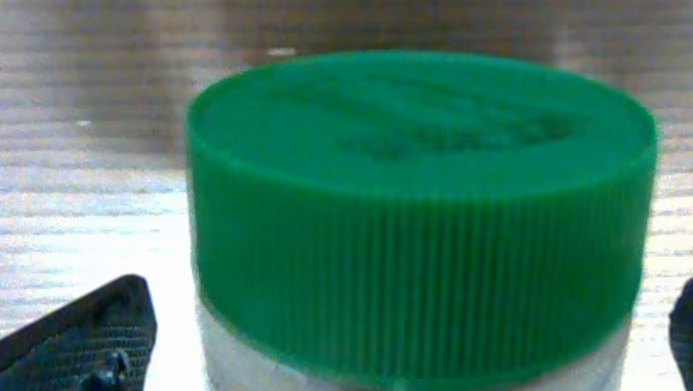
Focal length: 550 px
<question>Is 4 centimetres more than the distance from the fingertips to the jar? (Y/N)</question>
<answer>Y.</answer>
